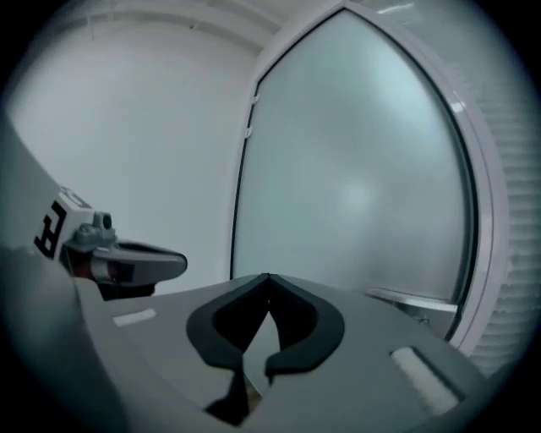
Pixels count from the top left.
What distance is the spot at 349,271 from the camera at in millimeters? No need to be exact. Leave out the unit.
224

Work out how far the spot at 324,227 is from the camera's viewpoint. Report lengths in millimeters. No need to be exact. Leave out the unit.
285

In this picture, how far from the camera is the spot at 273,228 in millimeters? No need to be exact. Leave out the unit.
453

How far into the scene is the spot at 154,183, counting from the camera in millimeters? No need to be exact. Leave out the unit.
614

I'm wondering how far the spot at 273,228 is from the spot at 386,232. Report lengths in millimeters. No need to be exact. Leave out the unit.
338

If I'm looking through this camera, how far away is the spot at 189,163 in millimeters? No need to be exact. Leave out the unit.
689

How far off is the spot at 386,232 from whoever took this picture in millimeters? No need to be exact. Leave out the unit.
174

